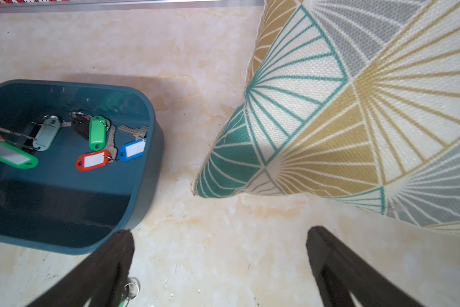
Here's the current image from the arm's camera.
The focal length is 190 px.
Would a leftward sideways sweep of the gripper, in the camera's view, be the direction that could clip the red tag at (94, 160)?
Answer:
yes
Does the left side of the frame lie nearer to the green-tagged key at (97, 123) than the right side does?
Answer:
yes
